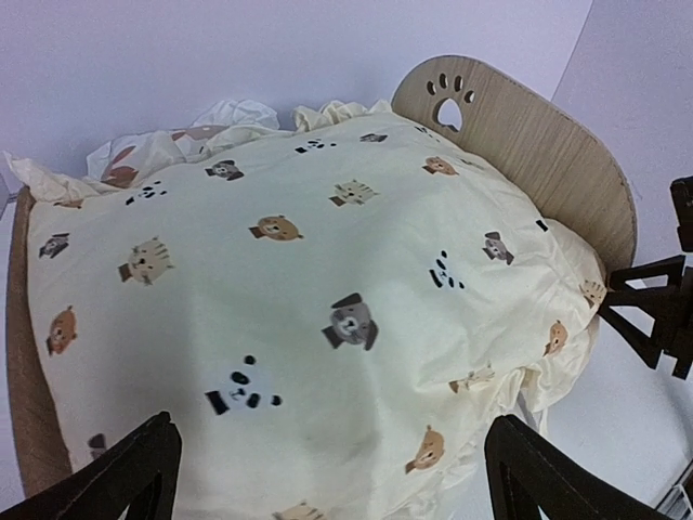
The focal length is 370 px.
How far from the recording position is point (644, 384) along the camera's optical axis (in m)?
0.395

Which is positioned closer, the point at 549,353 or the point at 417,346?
the point at 417,346

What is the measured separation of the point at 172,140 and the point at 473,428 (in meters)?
0.486

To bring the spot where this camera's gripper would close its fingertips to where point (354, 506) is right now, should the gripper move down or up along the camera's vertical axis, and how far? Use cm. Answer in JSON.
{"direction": "down", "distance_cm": 7.1}

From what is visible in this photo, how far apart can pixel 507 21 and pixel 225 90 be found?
0.534 m

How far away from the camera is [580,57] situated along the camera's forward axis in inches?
24.44

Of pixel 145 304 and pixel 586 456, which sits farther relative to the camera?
pixel 586 456

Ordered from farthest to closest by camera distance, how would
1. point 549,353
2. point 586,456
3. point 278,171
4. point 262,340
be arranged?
point 586,456, point 278,171, point 549,353, point 262,340

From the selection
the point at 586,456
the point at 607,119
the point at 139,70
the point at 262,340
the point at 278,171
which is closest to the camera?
the point at 262,340

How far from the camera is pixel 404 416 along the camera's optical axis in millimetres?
174

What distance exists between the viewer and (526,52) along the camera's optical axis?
616mm

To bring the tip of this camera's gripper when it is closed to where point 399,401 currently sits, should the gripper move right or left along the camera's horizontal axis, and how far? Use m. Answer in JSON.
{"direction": "right", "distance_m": 0.032}

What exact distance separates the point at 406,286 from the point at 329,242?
0.174 feet

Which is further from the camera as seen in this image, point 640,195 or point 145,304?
point 640,195

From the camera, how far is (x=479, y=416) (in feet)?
0.682

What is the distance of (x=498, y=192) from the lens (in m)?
0.292

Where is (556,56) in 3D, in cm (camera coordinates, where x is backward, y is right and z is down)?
(-63.9, 49.0, -43.9)

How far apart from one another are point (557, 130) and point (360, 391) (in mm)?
280

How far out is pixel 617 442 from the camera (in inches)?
13.11

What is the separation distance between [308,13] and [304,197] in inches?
15.39

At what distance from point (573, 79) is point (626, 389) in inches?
26.21

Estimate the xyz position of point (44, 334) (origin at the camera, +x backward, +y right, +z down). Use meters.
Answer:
(-0.174, -0.179, 0.049)

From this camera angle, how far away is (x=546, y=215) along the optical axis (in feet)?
1.028

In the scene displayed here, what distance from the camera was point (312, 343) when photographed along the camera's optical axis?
180 mm

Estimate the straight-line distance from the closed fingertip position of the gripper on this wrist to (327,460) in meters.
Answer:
0.075

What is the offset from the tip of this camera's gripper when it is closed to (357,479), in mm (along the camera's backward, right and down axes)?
(-60, 11, 54)

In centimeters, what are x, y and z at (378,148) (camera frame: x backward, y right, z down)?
(-30.2, 3.6, -8.9)
